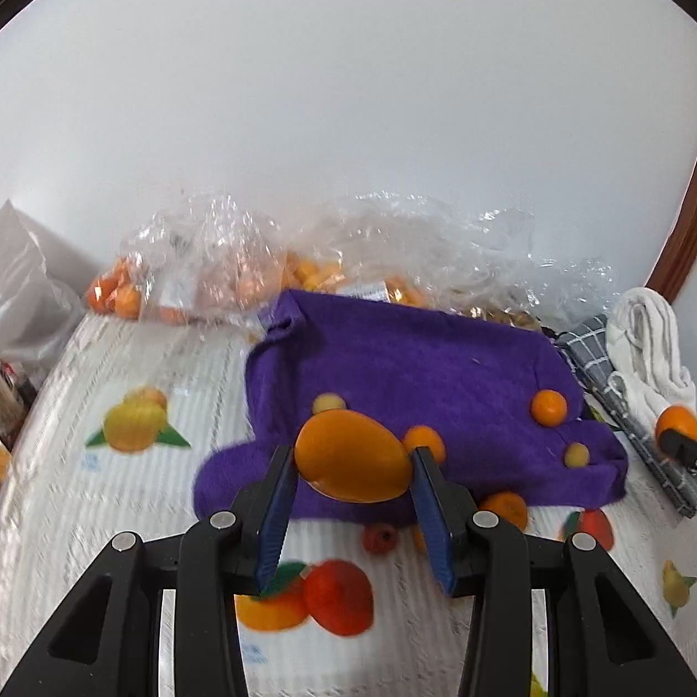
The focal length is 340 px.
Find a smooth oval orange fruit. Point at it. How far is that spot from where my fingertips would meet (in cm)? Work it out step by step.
Where the fingertips would meet: at (353, 456), depth ≈ 13.1 cm
Smooth oval orange fruit: at (353, 454), depth ≈ 10.7 cm
Forward = object depth − fingertip depth = 10.7 − 13.1 = -2.4 cm
Right of the fingertips ≈ 0.0 cm
Down from the fingertips ≈ -0.7 cm
Total distance = √(forward² + right² + down²) = √((-2.4)² + 0.0² + (-0.7)²) = 2.5 cm
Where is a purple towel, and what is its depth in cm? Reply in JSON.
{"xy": [414, 366], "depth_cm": 33.7}
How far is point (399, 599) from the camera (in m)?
0.18
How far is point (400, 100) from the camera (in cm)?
30.1
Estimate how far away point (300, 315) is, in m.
0.29
